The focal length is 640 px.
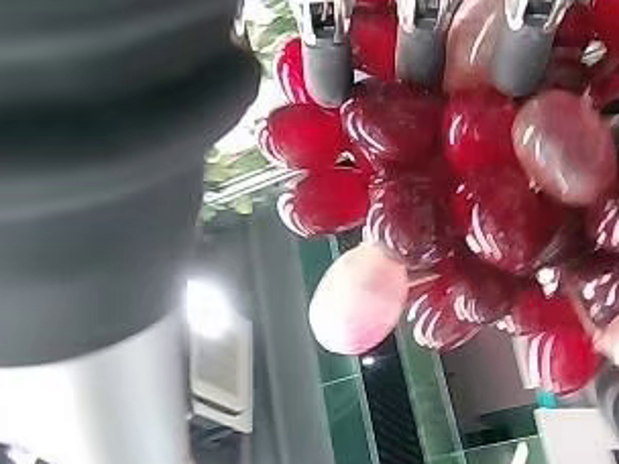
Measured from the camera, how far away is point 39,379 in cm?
8.2

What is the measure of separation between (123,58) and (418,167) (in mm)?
110

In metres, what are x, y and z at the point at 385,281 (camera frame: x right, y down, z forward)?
(0.020, 0.013, 0.165)

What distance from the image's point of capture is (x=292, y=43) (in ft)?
0.586

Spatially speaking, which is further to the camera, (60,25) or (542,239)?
(542,239)

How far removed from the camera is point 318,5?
5.47 inches

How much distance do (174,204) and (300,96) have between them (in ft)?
0.369

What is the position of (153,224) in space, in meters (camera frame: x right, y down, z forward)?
(-0.017, -0.001, 0.072)

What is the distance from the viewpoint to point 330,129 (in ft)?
0.574

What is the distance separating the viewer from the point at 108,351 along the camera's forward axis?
0.082 m

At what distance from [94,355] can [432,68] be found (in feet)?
0.365

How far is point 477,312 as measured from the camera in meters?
0.162

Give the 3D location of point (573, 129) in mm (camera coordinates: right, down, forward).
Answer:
(54, -21, 130)

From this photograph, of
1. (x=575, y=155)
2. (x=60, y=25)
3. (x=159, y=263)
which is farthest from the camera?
(x=575, y=155)

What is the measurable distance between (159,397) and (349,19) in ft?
0.332

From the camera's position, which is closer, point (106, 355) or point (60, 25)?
point (60, 25)

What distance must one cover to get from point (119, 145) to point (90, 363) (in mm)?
33

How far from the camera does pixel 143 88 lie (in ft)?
0.202

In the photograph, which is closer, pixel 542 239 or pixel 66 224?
pixel 66 224

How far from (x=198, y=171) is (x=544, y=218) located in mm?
92

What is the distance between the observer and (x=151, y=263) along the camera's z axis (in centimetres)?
7.6

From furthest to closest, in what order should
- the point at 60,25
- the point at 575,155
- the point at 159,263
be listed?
the point at 575,155 → the point at 159,263 → the point at 60,25

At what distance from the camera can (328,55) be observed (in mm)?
158
